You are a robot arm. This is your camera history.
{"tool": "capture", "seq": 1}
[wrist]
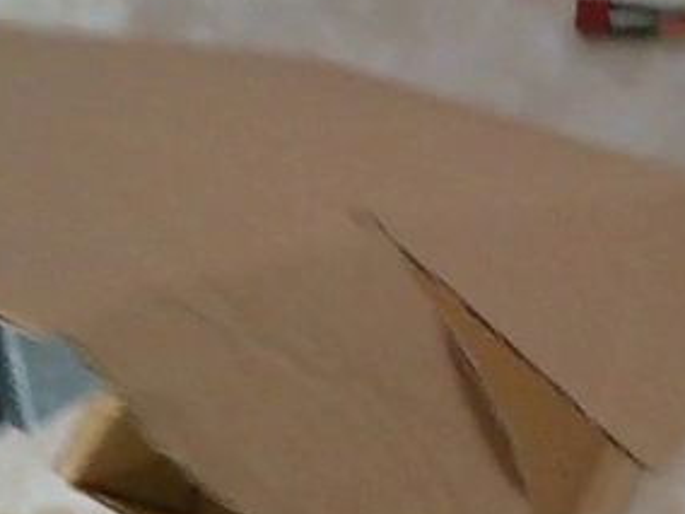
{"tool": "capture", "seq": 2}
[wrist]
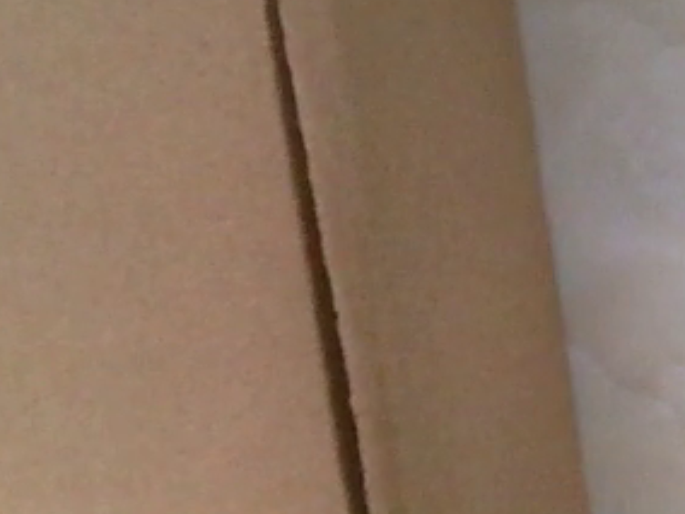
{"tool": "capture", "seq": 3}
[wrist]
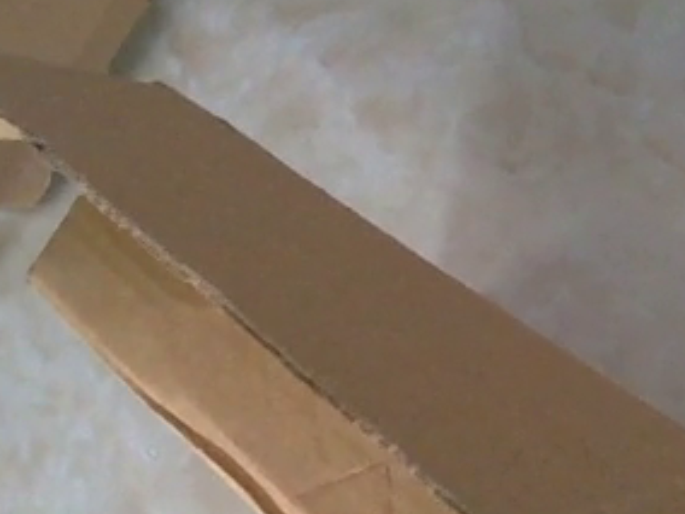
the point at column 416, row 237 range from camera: 35.7 cm.
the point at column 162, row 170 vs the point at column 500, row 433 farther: The point at column 162, row 170.
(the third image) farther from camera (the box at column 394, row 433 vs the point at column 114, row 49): The point at column 114, row 49.
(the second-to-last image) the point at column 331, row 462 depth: 9.8 cm.
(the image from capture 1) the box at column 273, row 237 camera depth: 11.7 cm.
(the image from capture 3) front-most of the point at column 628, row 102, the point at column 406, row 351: The point at column 406, row 351.
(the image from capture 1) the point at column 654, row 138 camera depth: 30.8 cm.
